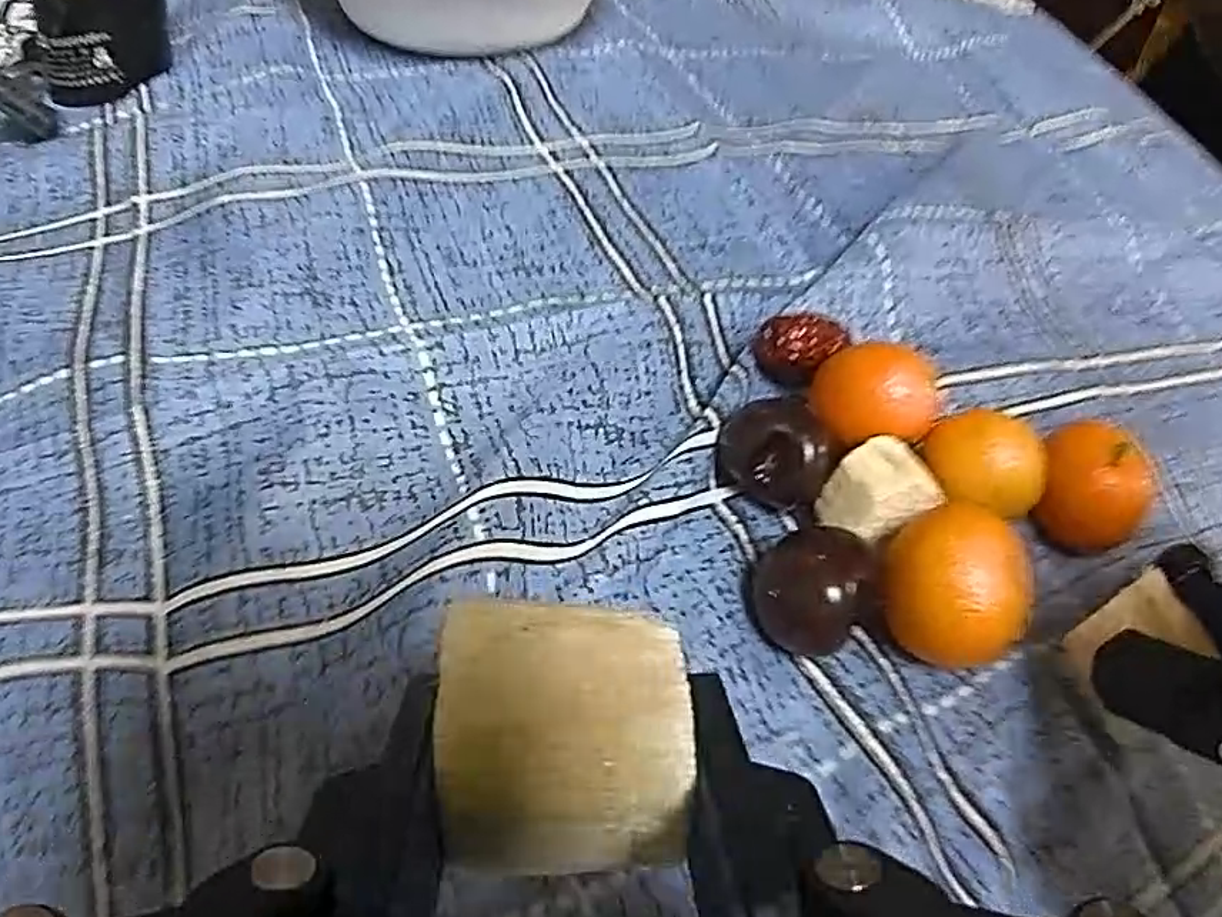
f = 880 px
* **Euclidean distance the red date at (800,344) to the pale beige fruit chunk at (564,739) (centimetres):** 15
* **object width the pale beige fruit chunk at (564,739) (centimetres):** 3
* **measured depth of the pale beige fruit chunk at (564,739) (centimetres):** 10
